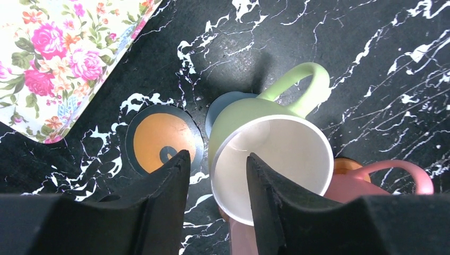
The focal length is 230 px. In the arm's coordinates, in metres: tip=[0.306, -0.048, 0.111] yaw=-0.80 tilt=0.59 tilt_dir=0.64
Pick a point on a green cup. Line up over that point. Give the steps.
Green cup: pixel (263, 127)
Where the gripper would land: (217, 157)
Offset right in the image ≈ 0.052 m
Offset up in the image ≈ -0.003 m
Image right, in the arm's axes = (cos(yaw), sin(yaw)) = (cos(-0.80), sin(-0.80)) = (0.697, -0.717)
Image up, in the arm's axes = (-sin(yaw), cos(yaw)) = (0.717, 0.697)
Move = offset right × image right + offset up × image up = 0.052 × (0.697, -0.717) + (-0.003) × (0.717, 0.697) = (0.034, -0.039) m
New position = tip + move = (0.306, -0.048) + (0.034, -0.039) = (0.340, -0.087) m
Distance to move = √(0.034² + (-0.039)²) = 0.052 m
Lined up to begin with (within 0.02 m)? 0.052 ≥ 0.02, so no
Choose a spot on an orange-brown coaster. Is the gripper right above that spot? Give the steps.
Orange-brown coaster: pixel (163, 132)
Where the gripper would land: (217, 157)
Offset right in the image ≈ -0.049 m
Offset up in the image ≈ -0.013 m, ignoring height (the point only appears above the landing spot because of the viewpoint)
Image right, in the arm's axes = (cos(yaw), sin(yaw)) = (cos(-0.80), sin(-0.80)) = (0.697, -0.717)
Image up, in the arm's axes = (-sin(yaw), cos(yaw)) = (0.717, 0.697)
Move = offset right × image right + offset up × image up = -0.049 × (0.697, -0.717) + (-0.013) × (0.717, 0.697) = (-0.043, 0.026) m
New position = tip + move = (0.306, -0.048) + (-0.043, 0.026) = (0.263, -0.022) m
Distance to move = √((-0.043)² + 0.026²) = 0.050 m
Lined up (within 0.02 m)? 0.050 ≥ 0.02, so no
